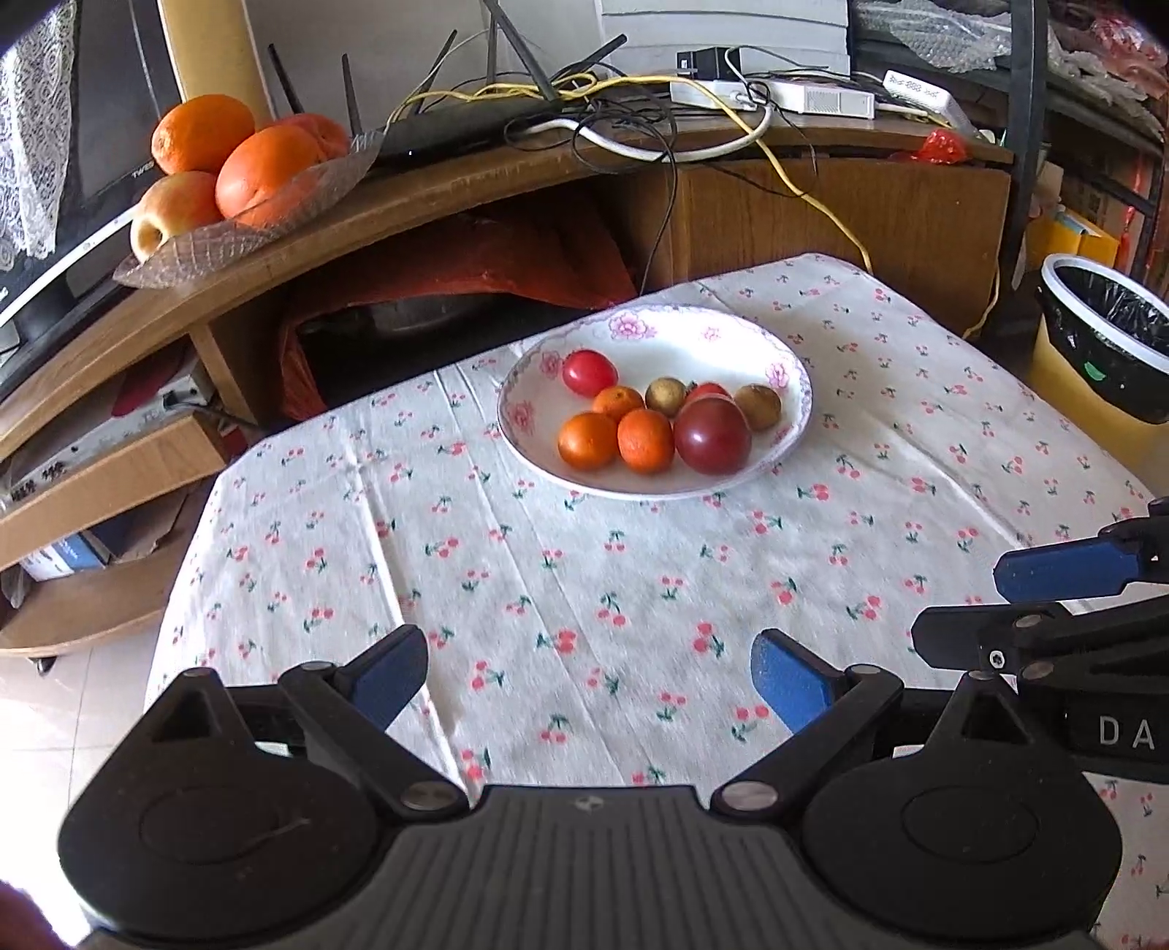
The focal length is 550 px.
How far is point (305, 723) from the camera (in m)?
0.07
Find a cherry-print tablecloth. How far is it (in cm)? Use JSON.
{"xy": [585, 585], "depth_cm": 25.4}
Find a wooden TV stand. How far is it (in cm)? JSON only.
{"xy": [439, 198], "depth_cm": 31.7}
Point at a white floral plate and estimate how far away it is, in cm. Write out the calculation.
Position in the image: (793, 366)
Opposite edges: (497, 400), (812, 400)
Apparent size = 812 − 497 = 315 px
True size ≈ 17.6 cm
Depth = focal length × true size / apparent size = 550 × 17.6 / 315 = 30.7 cm
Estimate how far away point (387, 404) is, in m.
0.36
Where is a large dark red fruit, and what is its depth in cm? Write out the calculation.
Position in the image: (713, 435)
Opposite edges: (674, 438), (751, 431)
Apparent size = √((751 − 674)² + (438 − 431)²) = 77 px
True size ≈ 3.9 cm
Depth = focal length × true size / apparent size = 550 × 3.9 / 77 = 27.9 cm
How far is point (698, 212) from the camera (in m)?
0.39
